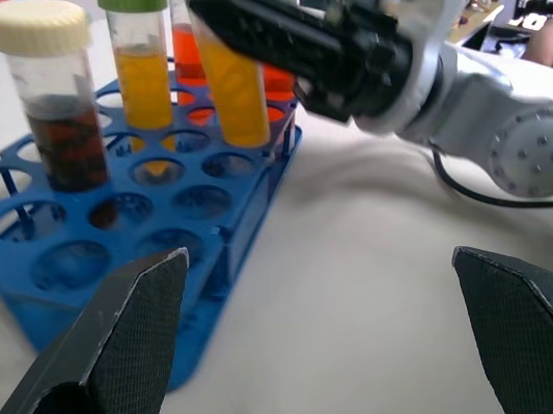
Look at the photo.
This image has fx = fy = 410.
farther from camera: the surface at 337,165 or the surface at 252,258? The surface at 337,165.
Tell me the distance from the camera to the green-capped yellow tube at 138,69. Approx. 23.6 cm.
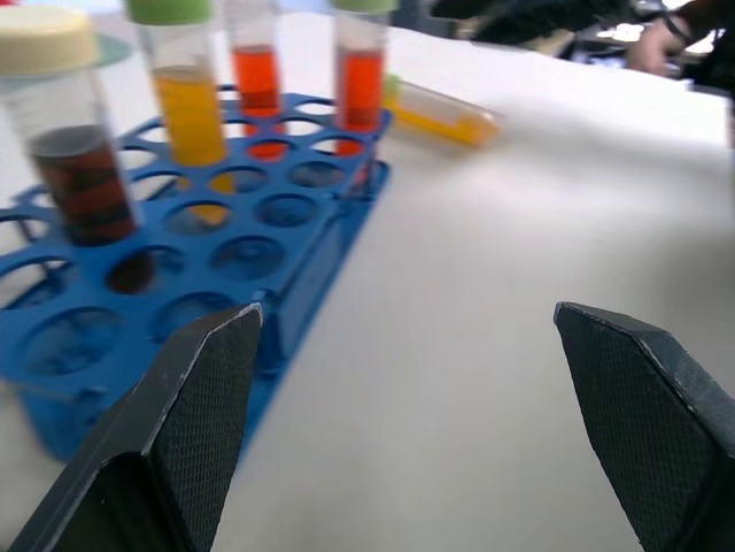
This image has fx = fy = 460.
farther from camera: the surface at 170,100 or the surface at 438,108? The surface at 438,108.
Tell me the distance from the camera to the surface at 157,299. Approx. 15.7 cm.
